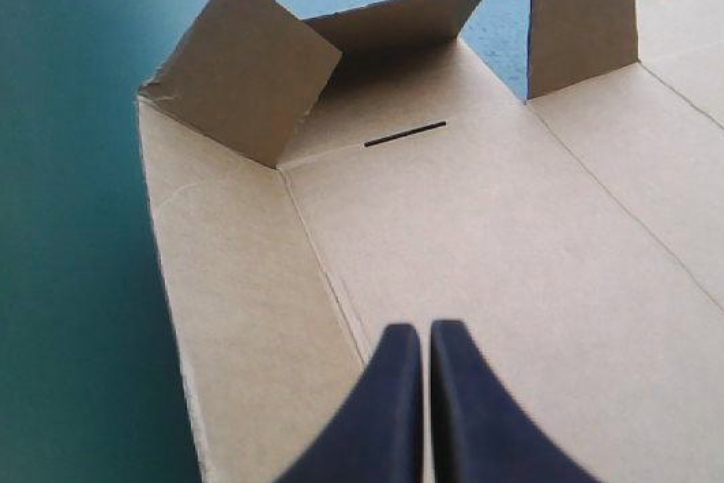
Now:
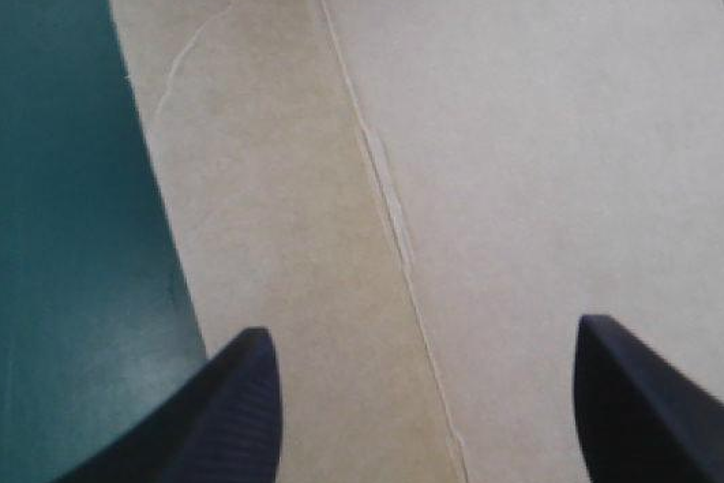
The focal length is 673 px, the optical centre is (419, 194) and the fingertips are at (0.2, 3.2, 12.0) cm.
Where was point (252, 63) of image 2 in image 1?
[238, 210]
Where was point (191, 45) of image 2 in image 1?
[193, 185]
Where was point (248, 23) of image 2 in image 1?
[237, 192]
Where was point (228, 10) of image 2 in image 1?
[223, 181]
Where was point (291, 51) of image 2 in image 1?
[269, 215]
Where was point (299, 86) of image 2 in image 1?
[273, 233]
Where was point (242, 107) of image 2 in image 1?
[227, 225]
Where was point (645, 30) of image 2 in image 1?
[541, 194]
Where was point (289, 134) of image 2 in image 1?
[264, 253]
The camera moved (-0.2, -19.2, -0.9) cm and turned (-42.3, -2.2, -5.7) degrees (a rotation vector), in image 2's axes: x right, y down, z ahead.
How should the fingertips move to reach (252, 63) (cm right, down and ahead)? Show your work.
In image 1: (238, 210)
Lens distortion: small
Corrected for the turn = (238, 210) rotated by (42.3, 2.2, 5.7) degrees = (241, -412)
Parallax in y = -412 − 63 = -475 px
Pixels from centre = -412 − 194 = -606 px
Depth = (focal length × move down − pixels from centre × move ahead) / parallax = (673 × (-19.2) − (-606) × (-0.9)) / (-475) = (-12921.6 − 545.4) / (-475) = -13467 / (-475) = 28.4 cm
Right of the camera = (x − centre x) × depth / focal length = (252 − 419) × 28.4 / 673 = -7.0 cm
Down from the camera = (y − centre y) × depth / focal length = (63 − 194) × 28.4 / 673 = -5.5 cm
Offset = (right, down, depth) − fingertips = (-7.0, -5.5, 28.4) − (0.2, 3.2, 12.0) = (-7.2, -8.7, 16.4) cm
If I closed now, would that point be between the fingertips? no
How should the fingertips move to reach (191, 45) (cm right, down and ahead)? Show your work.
In image 1: (193, 185)
Lens distortion: small
Corrected for the turn = (193, 185) rotated by (42.3, 2.2, 5.7) degrees = (177, -465)
Parallax in y = -465 − 45 = -510 px
Pixels from centre = -465 − 194 = -659 px
Depth = (focal length × move down − pixels from centre × move ahead) / parallax = (673 × (-19.2) − (-659) × (-0.9)) / (-510) = (-12921.6 − 593.1) / (-510) = -13514.7 / (-510) = 26.5 cm
Right of the camera = (x − centre x) × depth / focal length = (191 − 419) × 26.5 / 673 = -9.0 cm
Down from the camera = (y − centre y) × depth / focal length = (45 − 194) × 26.5 / 673 = -5.9 cm
Offset = (right, down, depth) − fingertips = (-9.0, -5.9, 26.5) − (0.2, 3.2, 12.0) = (-9.2, -9.1, 14.5) cm
If I closed now, would that point be between the fingertips? no
